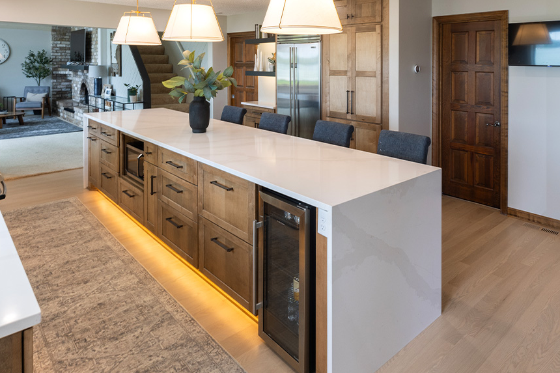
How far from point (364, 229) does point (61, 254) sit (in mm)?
2608

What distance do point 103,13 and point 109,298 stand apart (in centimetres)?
463

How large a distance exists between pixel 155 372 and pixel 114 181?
8.97 ft

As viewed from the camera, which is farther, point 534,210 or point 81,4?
point 81,4

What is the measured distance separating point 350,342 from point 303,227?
563 mm

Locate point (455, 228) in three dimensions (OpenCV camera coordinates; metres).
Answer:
(1.63, 0.39, 4.04)

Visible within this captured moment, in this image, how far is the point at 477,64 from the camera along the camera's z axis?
14.7ft

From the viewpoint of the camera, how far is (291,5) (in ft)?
7.55

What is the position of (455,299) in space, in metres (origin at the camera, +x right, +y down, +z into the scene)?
(1.12, 0.72, 2.80)

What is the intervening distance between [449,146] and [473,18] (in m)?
1.39

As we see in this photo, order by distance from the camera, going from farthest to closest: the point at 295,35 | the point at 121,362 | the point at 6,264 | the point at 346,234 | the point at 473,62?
1. the point at 295,35
2. the point at 473,62
3. the point at 121,362
4. the point at 346,234
5. the point at 6,264

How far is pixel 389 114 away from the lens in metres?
4.63

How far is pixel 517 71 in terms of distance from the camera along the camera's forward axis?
4.12 meters

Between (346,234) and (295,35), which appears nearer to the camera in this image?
(346,234)

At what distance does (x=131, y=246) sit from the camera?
3.73 m

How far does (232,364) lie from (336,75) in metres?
3.73

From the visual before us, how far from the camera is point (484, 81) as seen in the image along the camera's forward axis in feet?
14.7

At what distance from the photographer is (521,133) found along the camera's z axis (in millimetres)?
4183

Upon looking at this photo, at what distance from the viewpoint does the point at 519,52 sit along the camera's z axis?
398cm

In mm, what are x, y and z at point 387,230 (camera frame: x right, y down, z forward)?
(523, 214, 2138)

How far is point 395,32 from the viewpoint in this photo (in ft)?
14.5

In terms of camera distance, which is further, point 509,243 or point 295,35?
point 295,35

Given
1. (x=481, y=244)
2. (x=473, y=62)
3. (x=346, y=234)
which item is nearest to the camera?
(x=346, y=234)
